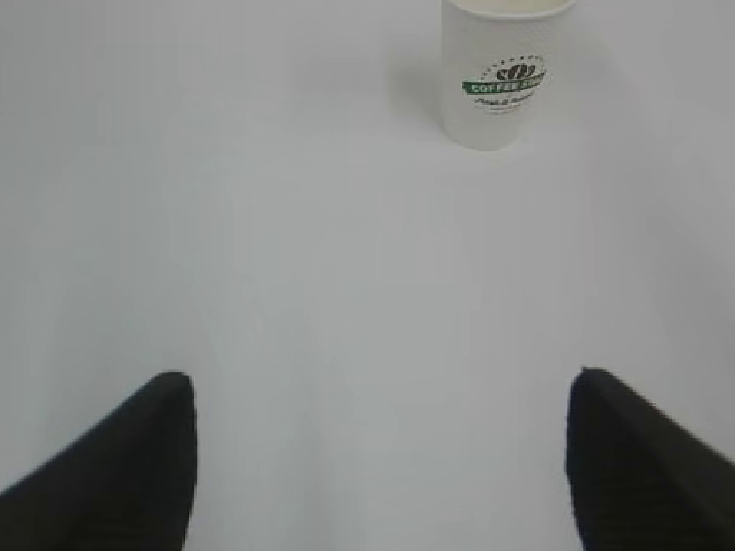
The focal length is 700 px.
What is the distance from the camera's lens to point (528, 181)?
0.481 m

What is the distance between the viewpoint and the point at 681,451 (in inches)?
3.50

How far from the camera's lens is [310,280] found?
42.6 cm

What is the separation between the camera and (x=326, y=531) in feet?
1.126

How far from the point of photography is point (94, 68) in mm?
529

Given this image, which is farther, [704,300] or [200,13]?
[200,13]

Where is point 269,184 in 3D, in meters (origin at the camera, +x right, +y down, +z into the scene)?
(-0.066, -0.061, 0.470)

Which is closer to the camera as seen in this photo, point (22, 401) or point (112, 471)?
point (112, 471)

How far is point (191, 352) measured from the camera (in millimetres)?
395

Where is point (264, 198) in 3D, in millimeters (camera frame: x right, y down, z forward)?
(-68, -51, 463)

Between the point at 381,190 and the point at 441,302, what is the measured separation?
0.096 metres

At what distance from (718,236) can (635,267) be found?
66mm

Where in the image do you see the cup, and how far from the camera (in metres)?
(507, 38), 0.406 metres

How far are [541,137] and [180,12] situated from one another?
0.311m

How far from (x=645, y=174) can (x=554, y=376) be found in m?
0.181

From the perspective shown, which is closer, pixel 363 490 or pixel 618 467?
pixel 618 467

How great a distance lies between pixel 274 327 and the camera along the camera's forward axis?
15.98 inches

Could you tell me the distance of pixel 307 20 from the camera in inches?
22.58
